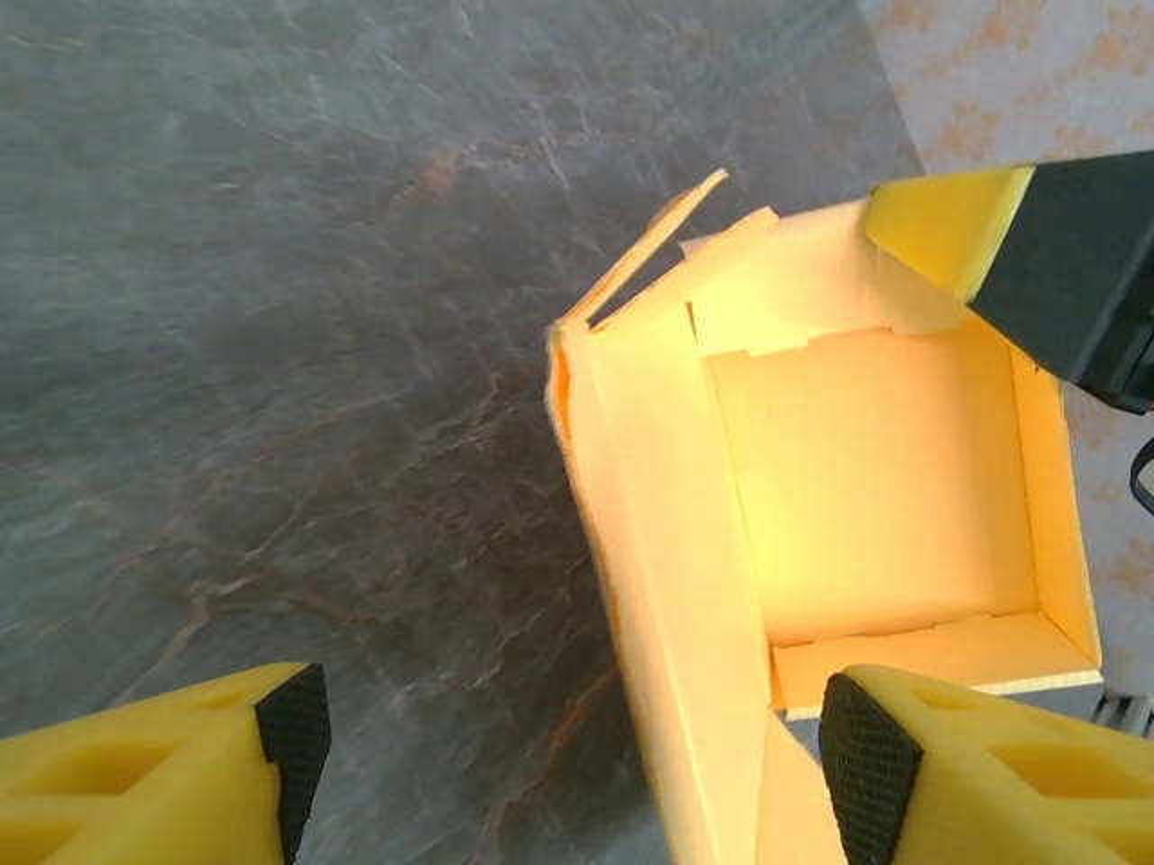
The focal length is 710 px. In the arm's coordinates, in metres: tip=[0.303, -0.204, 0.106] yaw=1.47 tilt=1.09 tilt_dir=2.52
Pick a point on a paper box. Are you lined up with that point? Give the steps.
Paper box: pixel (819, 464)
Going straight down, the gripper lands at: (292, 720)
Gap right in the picture ≈ 0.149 m
Gap up in the picture ≈ 0.084 m
Picture right, in the arm's axes = (cos(yaw), sin(yaw)) = (cos(1.47), sin(1.47)) = (0.101, 0.995)
Picture up, in the arm's axes = (-sin(yaw), cos(yaw)) = (-0.995, 0.101)
Move = gap right * picture right + gap up * picture up = 0.149 * (0.101, 0.995) + 0.084 * (-0.995, 0.101) = (-0.069, 0.157) m
Goal = tip + move = (0.303, -0.204) + (-0.069, 0.157) = (0.234, -0.047) m
Length of the move = sqrt((-0.069)^2 + 0.157^2) = 0.171 m
Lined up (within 0.02 m)? 0.171 >= 0.02, so no
